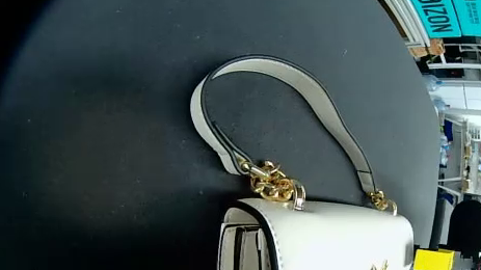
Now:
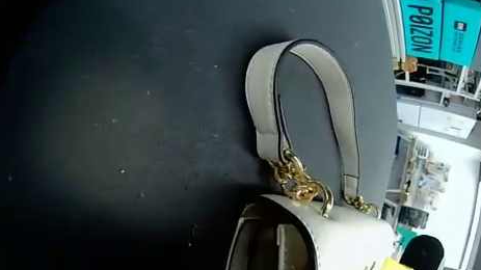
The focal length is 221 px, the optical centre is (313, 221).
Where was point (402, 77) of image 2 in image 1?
[438, 60]
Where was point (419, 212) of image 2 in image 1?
out of view
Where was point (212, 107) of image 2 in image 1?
[194, 168]
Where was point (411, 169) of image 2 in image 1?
[468, 154]
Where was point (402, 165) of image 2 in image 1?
[458, 151]
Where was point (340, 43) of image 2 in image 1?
[324, 54]
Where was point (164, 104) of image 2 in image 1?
[155, 179]
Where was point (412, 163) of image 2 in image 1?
[468, 148]
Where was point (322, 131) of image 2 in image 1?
[324, 148]
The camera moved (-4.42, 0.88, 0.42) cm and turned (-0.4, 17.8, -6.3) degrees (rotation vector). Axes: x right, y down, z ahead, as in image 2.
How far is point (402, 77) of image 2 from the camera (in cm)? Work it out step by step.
In image 1: (438, 60)
Lens distortion: too large to triangulate
Depth ≈ 284.8 cm
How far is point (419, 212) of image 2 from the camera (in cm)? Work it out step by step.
In image 1: out of view, so can't triangulate
Depth ≈ 420.8 cm
